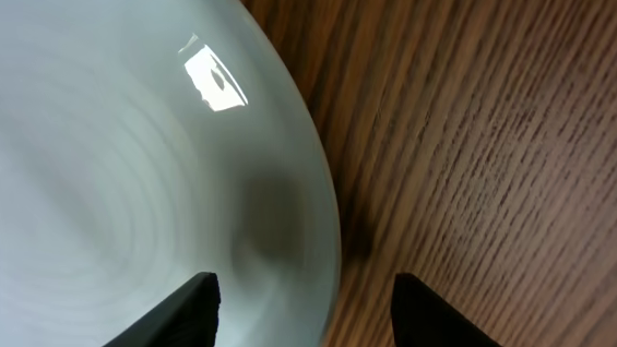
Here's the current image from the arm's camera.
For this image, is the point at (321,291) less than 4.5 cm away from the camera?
No.
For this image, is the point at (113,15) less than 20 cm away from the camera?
Yes.
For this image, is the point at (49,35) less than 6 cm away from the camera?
No.
